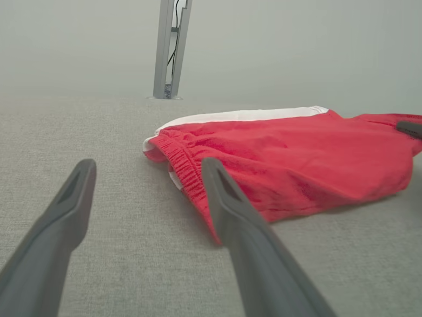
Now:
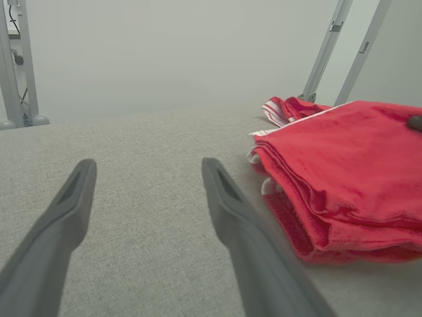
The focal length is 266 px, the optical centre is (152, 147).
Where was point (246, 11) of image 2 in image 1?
[410, 19]
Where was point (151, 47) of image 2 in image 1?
[293, 48]
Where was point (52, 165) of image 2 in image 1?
hidden
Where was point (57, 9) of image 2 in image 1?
[216, 6]
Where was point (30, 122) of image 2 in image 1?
[168, 102]
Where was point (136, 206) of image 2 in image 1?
hidden
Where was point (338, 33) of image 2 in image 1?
out of view
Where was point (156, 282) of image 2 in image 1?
[313, 222]
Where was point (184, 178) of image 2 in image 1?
hidden
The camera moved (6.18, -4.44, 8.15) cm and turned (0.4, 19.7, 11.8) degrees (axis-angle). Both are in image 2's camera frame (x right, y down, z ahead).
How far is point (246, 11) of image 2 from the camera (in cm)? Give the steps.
Match in image 1: (410, 19)
Lens distortion: too large to triangulate
Depth ≈ 74.0 cm
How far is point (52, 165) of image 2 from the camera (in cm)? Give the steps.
Match in image 1: hidden, so can't triangulate
Depth ≈ 27.7 cm
